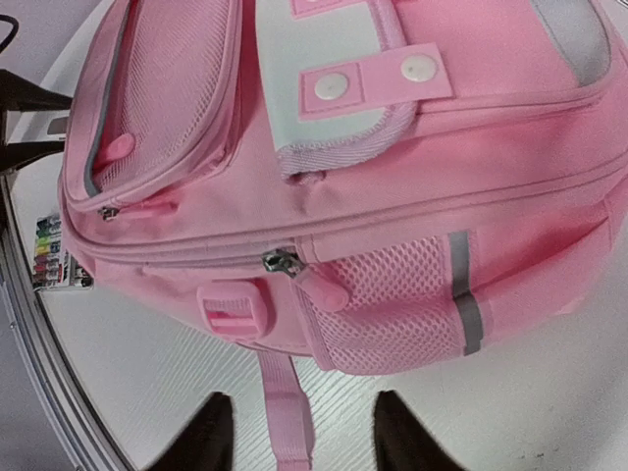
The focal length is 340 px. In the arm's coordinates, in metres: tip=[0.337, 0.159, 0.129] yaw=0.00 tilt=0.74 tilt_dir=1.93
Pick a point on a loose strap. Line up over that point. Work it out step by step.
Loose strap: at (287, 413)
Where the gripper would land: (371, 351)
Offset right in the image ≈ -0.062 m
Offset up in the image ≈ -0.048 m
Image right, in the arm's axes = (cos(yaw), sin(yaw)) = (cos(0.00), sin(0.00)) = (1.000, 0.000)
Image up, in the arm's axes = (-sin(yaw), cos(yaw)) = (0.000, 1.000)
Move = offset right × image right + offset up × image up = -0.062 × (1.000, 0.000) + (-0.048) × (0.000, 1.000) = (-0.062, -0.048) m
Target = tip + move = (0.337, 0.159) + (-0.062, -0.048) = (0.275, 0.111) m
Length of the move = √((-0.062)² + (-0.048)²) = 0.078 m
Lined up to begin with (within 0.02 m)? 0.078 ≥ 0.02, so no
